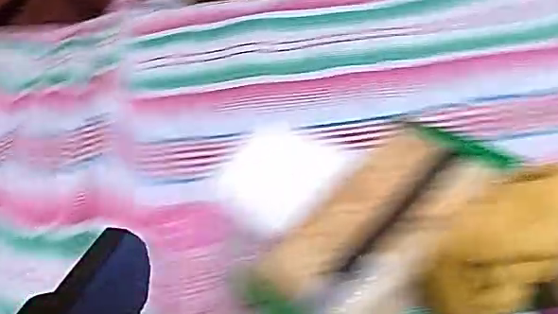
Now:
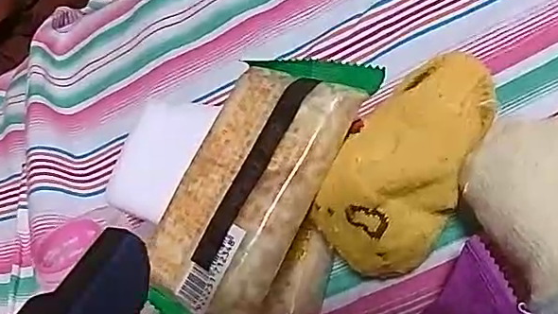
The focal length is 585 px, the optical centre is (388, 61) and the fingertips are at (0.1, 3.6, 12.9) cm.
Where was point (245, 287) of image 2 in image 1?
[366, 308]
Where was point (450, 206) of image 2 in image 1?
[541, 281]
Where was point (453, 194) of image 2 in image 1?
[553, 272]
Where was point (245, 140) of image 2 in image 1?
[393, 184]
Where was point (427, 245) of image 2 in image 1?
[511, 308]
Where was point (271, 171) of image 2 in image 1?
[408, 215]
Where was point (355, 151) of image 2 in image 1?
[476, 217]
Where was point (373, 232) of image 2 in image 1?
[474, 287]
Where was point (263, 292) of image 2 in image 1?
out of view
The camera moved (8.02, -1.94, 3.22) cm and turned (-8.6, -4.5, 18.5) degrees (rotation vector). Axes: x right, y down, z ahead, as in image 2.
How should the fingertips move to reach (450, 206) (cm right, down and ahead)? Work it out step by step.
Match in image 1: (541, 281)
Lens distortion: too large to triangulate
Estimated depth ~ 19.2 cm
Right of the camera ~ 2.1 cm
Down from the camera ~ 4.9 cm
Offset = (right, down, depth) - fingertips = (2.1, 4.9, 19.2) - (0.1, 3.6, 12.9) = (2.0, 1.3, 6.3) cm
Between the fingers? no
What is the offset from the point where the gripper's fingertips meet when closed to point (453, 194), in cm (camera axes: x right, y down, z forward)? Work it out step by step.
Match in image 1: (553, 272)
Lens distortion: too large to triangulate
Estimated depth ~ 19.1 cm
Right of the camera = (x - centre x) * depth / focal length = (453 - 388) * 19.1 / 585 = 2.1 cm
Down from the camera = (y - centre y) * depth / focal length = (194 - 61) * 19.1 / 585 = 4.3 cm
Offset = (right, down, depth) - fingertips = (2.1, 4.3, 19.1) - (0.1, 3.6, 12.9) = (2.0, 0.7, 6.2) cm
Between the fingers? no
